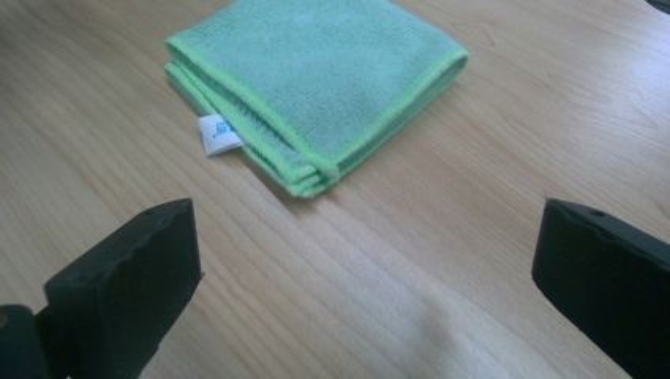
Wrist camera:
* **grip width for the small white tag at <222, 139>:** 16 mm
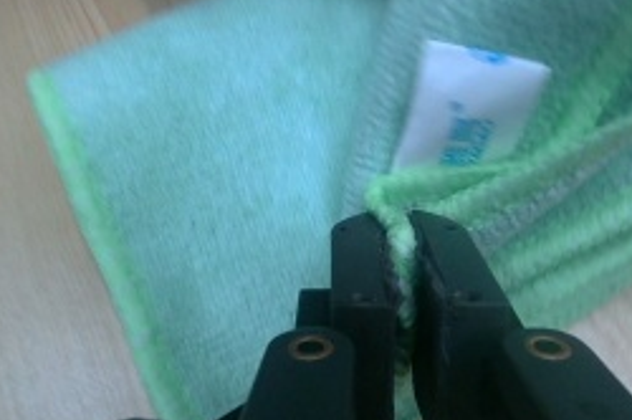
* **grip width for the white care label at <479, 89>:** 20 mm
